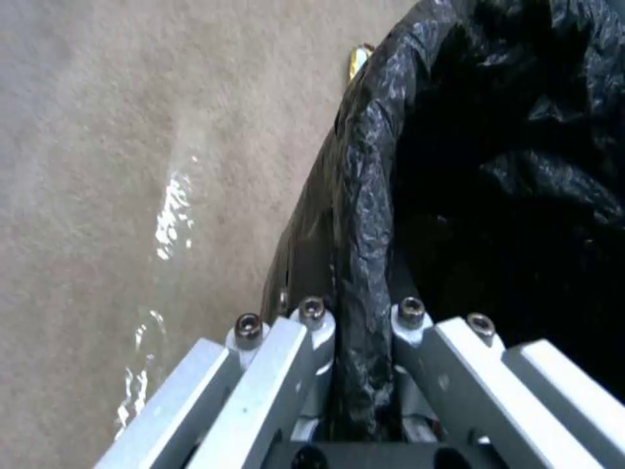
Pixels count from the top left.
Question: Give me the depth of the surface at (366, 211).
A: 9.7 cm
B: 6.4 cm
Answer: A

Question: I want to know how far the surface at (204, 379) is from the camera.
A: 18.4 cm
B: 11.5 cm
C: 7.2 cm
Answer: C

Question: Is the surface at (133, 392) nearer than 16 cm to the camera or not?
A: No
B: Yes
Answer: A

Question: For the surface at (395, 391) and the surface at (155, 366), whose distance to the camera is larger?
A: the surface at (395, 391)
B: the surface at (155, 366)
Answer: B

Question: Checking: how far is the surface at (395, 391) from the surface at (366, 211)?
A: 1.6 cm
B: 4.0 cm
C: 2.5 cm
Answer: B

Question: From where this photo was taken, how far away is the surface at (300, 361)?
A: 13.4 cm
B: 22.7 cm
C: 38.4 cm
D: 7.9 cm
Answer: D

